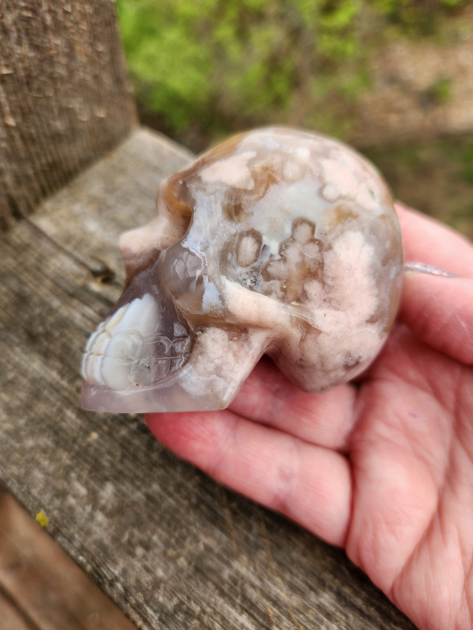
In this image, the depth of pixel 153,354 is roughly 12.0 cm.
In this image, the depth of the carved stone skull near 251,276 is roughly 11.8 cm.
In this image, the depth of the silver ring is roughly 13.3 cm.
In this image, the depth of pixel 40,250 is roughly 14.6 cm.
